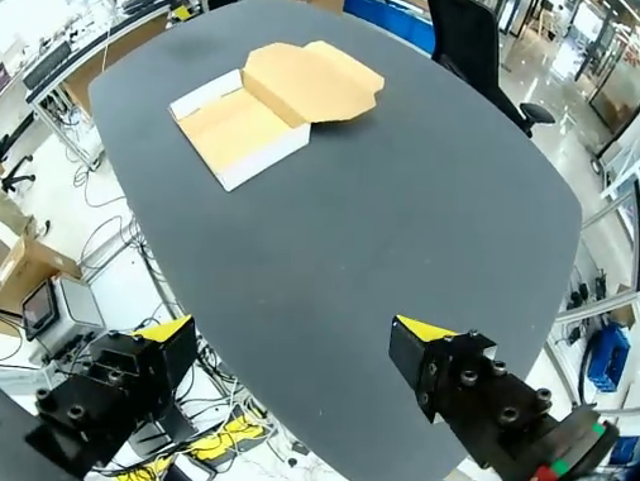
Measured from the camera, the box at (244,129) is 0.38 m away.
From the lens, the surface at (275,339) is about 0.28 m away.
Taking depth into account, the surface at (184,204) and the box at (244,129) are 0.15 m apart.
The camera's distance to the surface at (184,204) comes out to 0.33 m.
